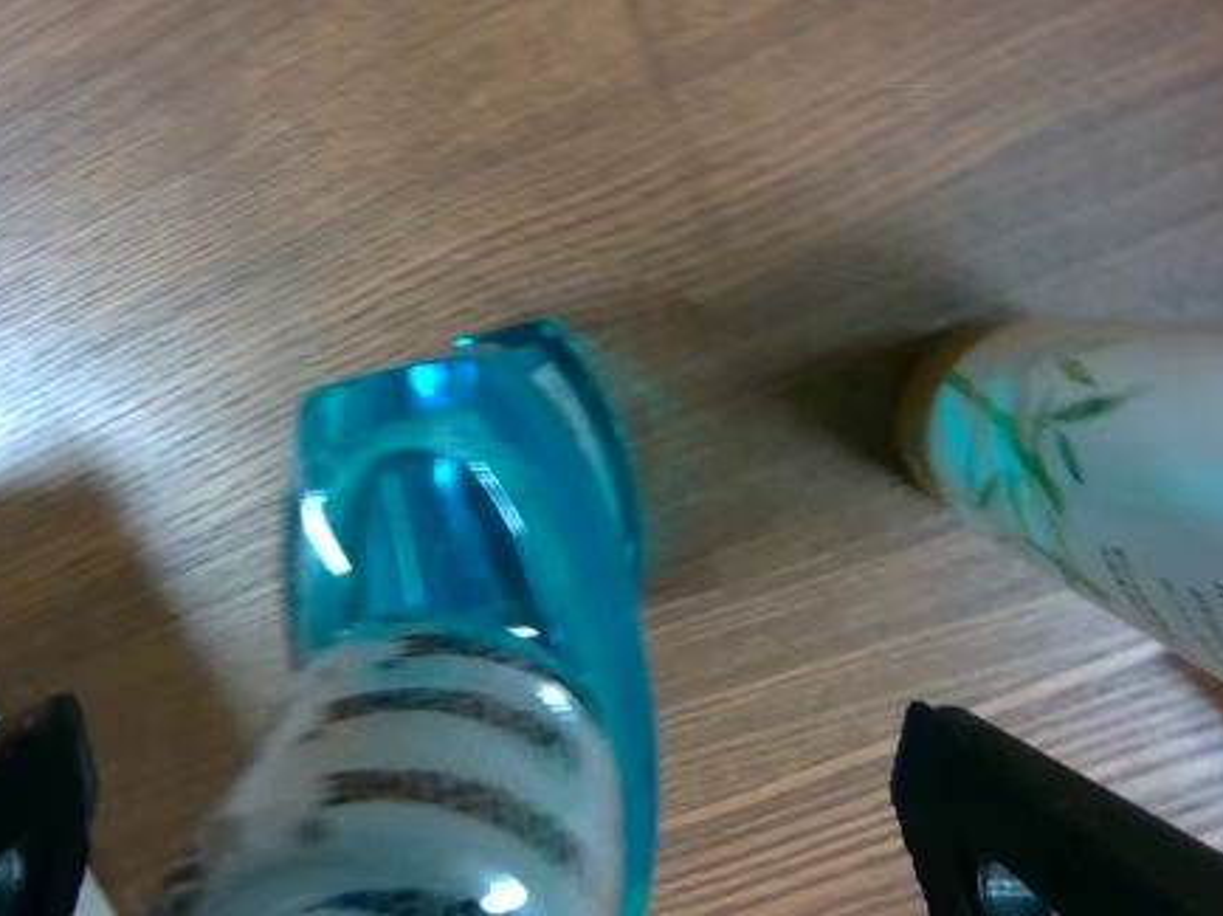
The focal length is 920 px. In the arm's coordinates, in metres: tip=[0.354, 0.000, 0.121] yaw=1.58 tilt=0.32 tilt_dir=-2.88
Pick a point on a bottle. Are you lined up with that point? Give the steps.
Bottle: at (1190, 463)
Going straight down, the gripper lands at: (562, 486)
Gap right in the image ≈ 0.079 m
Gap up in the image ≈ 0.027 m
Image right, in the arm's axes = (cos(yaw), sin(yaw)) = (cos(1.58), sin(1.58)) = (-0.009, 1.000)
Image up, in the arm's axes = (-sin(yaw), cos(yaw)) = (-1.000, -0.009)
Move = gap right × image right + gap up × image up = 0.079 × (-0.009, 1.000) + 0.027 × (-1.000, -0.009) = (-0.028, 0.079) m
Goal = tip + move = (0.354, 0.000) + (-0.028, 0.079) = (0.326, 0.079) m
Distance to move = √((-0.028)² + 0.079²) = 0.084 m
Lined up (within 0.02 m)? 0.084 ≥ 0.02, so no
